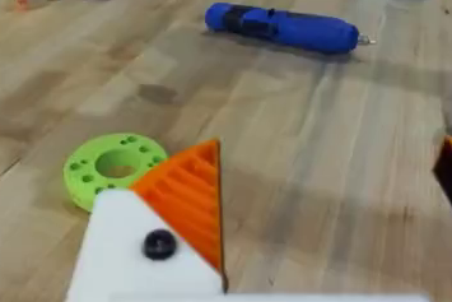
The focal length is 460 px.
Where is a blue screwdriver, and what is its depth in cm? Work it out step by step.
Location: (320, 33)
Endpoints: (206, 11), (369, 43)
Size in the image = √((369 - 206)² + (43 - 11)²) = 166 px
True size ≈ 23.0 cm
Depth = focal length × true size / size in the image = 460 × 23.0 / 166 = 63.7 cm
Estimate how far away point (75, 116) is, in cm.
47.3
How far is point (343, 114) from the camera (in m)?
0.500
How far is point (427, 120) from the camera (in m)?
0.498
